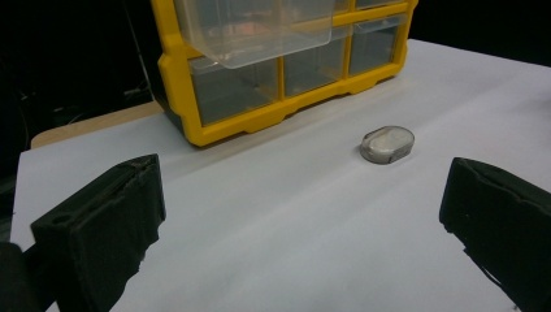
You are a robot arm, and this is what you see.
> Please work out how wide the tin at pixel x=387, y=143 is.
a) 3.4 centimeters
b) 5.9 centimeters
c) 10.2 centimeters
b
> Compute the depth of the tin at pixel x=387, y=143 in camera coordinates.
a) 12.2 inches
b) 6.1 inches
a
